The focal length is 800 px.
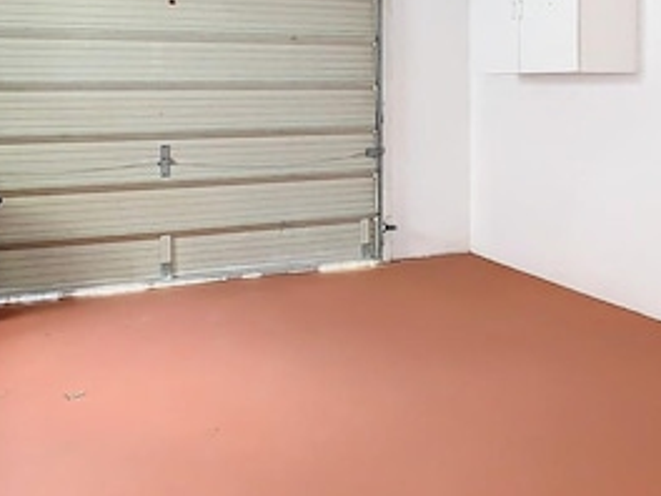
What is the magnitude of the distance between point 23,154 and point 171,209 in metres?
0.98

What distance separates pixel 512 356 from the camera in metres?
4.01

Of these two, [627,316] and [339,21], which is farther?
[339,21]

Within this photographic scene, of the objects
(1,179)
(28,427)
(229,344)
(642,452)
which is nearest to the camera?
(642,452)

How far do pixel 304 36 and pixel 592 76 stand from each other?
2.26 meters

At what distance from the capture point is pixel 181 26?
5728mm

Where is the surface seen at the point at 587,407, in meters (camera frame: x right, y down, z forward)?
(1.07, 0.66, 3.32)

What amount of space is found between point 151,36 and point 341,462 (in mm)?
3704

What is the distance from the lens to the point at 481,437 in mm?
3132

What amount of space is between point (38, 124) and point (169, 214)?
1.01 meters

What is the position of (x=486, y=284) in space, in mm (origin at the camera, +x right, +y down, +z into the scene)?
(1094, 245, 5534)

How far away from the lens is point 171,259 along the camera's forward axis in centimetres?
600

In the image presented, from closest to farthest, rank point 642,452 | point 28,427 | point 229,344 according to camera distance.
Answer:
point 642,452 → point 28,427 → point 229,344

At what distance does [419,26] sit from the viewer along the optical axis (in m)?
6.23

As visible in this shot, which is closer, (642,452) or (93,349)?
(642,452)

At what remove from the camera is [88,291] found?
19.0ft

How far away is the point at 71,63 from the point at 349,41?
1922mm

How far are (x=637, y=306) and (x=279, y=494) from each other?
2679 millimetres

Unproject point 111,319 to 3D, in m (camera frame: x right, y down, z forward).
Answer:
(-1.22, 0.37, 5.12)

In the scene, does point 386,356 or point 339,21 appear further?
point 339,21

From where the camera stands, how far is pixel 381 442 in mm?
3155

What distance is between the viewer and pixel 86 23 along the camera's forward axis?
219 inches

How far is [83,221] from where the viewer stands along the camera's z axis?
577 cm
